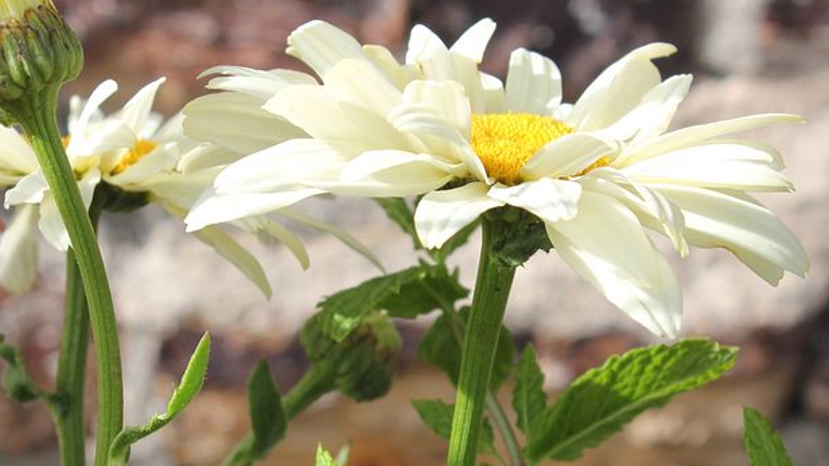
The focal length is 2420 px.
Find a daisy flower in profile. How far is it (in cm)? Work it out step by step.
Pixel: (508, 155)
Edge pixels: (191, 107), (801, 247)
Size in the image = sqrt((801 - 191)^2 + (247 - 107)^2) = 626 px
Real size: about 9.7 cm
Depth = focal length * real size / size in the image = 2420 * 9.7 / 626 = 37.5 cm
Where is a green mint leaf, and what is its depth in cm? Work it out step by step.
Pixel: (623, 393)
Edge pixels: (526, 450), (717, 344)
Size in the image = sqrt((717 - 526)^2 + (450 - 344)^2) = 218 px
Real size: about 3.9 cm
Depth = focal length * real size / size in the image = 2420 * 3.9 / 218 = 43.3 cm
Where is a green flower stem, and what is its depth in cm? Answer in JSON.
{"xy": [106, 362], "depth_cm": 38.4}
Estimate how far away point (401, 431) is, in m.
0.98
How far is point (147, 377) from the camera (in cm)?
96.6
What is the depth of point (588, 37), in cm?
96.5
